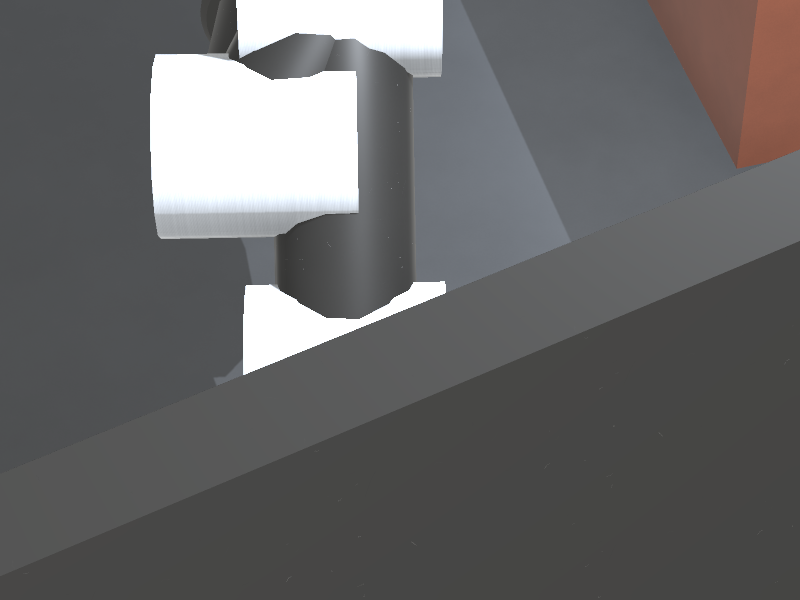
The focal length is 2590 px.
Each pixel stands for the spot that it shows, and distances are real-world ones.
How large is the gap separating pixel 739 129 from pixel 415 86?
178 mm

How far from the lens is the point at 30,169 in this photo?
133.7 cm

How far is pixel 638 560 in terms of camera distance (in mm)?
523

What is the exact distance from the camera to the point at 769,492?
1.741 feet

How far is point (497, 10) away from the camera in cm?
141.9

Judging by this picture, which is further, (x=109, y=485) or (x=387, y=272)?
(x=387, y=272)

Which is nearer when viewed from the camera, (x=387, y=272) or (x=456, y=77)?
(x=387, y=272)

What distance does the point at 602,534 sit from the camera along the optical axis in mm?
509

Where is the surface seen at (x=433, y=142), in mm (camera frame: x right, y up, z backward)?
(17, 82, -1349)

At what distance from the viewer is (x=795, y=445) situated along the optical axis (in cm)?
52.3

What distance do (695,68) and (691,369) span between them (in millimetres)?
897

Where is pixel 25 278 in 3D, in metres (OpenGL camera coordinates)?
(-0.186, 0.011, -1.284)

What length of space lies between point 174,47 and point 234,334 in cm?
21.3

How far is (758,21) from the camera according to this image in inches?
49.65

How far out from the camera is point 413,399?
0.449m

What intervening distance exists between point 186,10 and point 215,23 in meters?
0.377

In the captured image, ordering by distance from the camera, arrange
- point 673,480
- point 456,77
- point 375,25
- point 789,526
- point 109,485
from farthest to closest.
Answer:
point 456,77
point 375,25
point 789,526
point 673,480
point 109,485

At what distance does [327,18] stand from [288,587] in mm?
547

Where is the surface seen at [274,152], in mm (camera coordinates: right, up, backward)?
(-48, 56, -984)

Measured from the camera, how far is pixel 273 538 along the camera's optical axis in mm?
455

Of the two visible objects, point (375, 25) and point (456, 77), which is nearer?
point (375, 25)

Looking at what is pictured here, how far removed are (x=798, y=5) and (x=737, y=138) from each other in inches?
3.54

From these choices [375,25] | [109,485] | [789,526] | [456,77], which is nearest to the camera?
[109,485]
